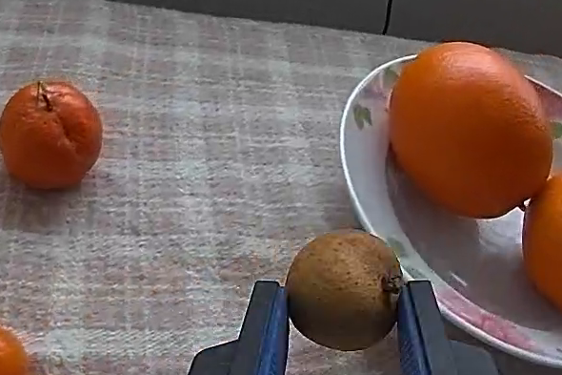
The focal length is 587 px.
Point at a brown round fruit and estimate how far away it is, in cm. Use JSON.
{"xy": [343, 268], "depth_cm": 11.9}
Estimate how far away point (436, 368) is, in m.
0.089
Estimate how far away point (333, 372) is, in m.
0.191
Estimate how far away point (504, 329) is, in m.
0.196
